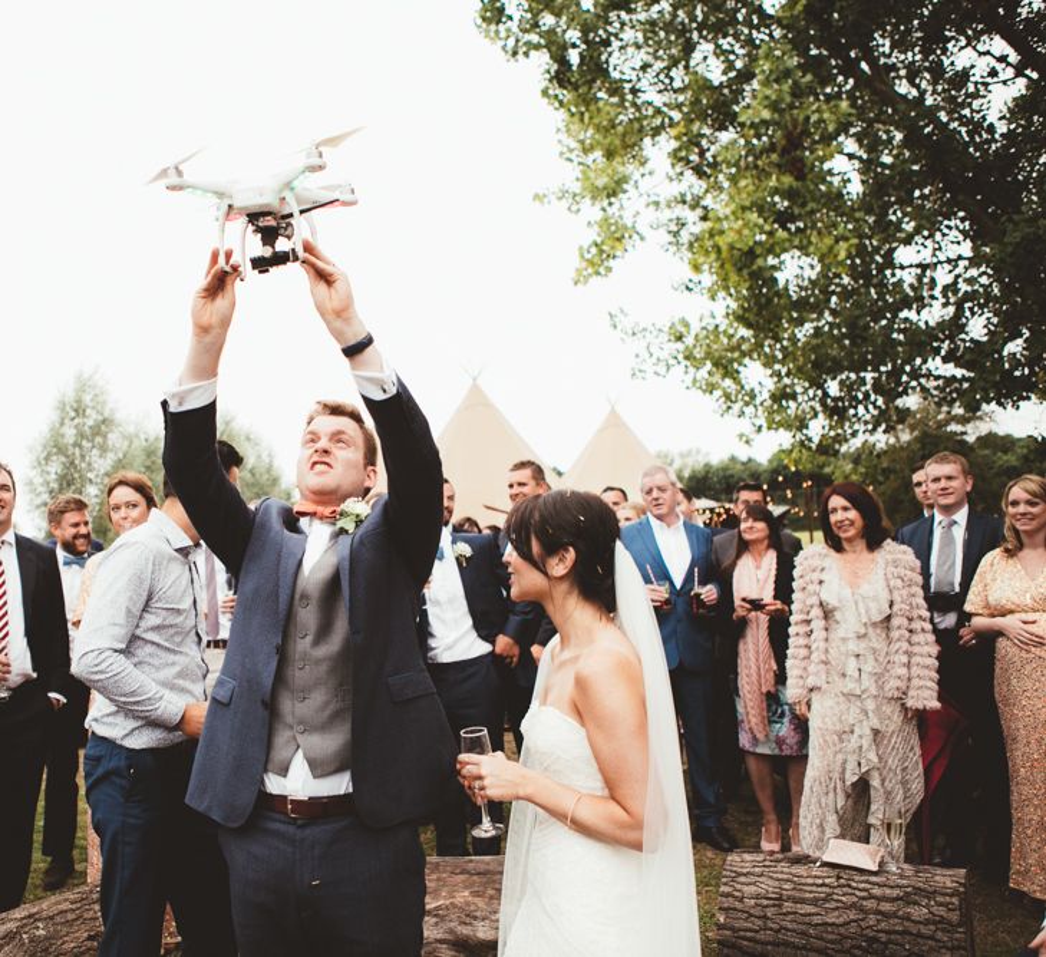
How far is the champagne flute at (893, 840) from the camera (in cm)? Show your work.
Edge pixels: (893, 812), (888, 869)
True size ~ 31.3 cm
Size in the image = sqrt((893 - 888)**2 + (869 - 812)**2) = 57 px
Focal length ~ 900 px
Distance from the camera = focal length * true size / size in the image = 900 * 31.3 / 57 = 494.2 cm
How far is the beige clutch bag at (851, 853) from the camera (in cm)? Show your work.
Edge pixels: (824, 850), (883, 861)
True size ~ 25.9 cm
Size in the image = sqrt((883 - 824)**2 + (861 - 850)**2) = 60 px
Distance from the camera = focal length * true size / size in the image = 900 * 25.9 / 60 = 388.5 cm
